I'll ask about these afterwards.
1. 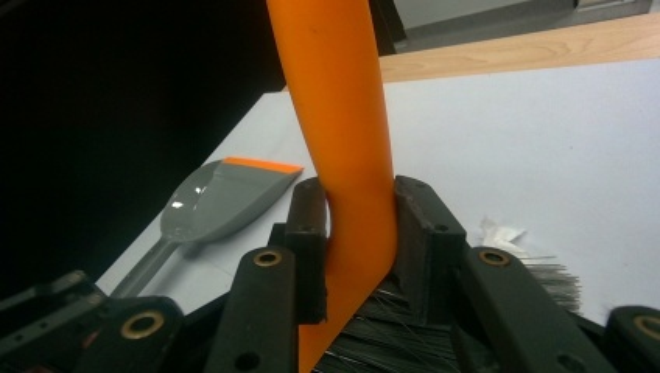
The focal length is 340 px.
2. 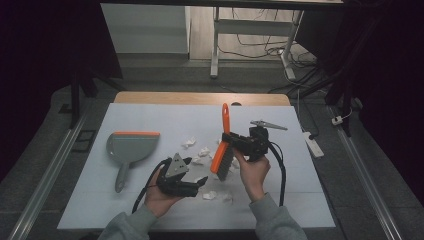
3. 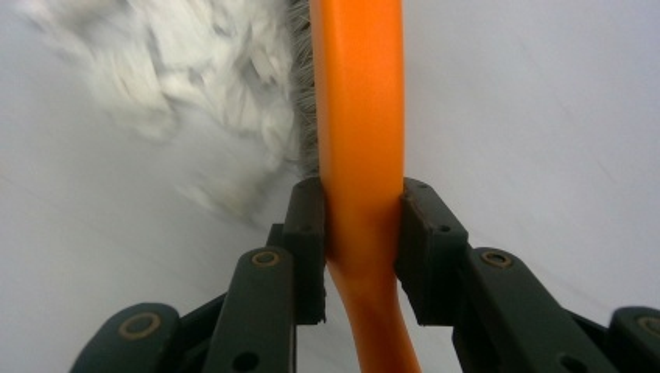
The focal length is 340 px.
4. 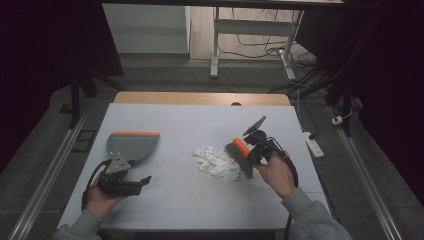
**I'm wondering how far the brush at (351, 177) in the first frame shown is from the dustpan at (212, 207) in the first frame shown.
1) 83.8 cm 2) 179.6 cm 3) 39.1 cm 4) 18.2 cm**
3

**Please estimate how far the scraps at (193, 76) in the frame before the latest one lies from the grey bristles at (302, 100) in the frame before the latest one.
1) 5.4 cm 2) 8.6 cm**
1

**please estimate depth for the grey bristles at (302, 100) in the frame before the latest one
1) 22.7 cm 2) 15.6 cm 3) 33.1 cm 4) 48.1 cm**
2

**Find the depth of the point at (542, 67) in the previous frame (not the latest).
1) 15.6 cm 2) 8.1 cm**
1

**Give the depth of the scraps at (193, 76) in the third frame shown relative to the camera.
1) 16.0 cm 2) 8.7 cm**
1

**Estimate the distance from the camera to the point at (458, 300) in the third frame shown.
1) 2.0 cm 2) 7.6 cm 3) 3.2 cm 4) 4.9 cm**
2

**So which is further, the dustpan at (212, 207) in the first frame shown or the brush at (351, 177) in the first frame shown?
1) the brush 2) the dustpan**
2

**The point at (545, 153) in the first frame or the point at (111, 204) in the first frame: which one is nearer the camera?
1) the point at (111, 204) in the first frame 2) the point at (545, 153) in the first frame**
2

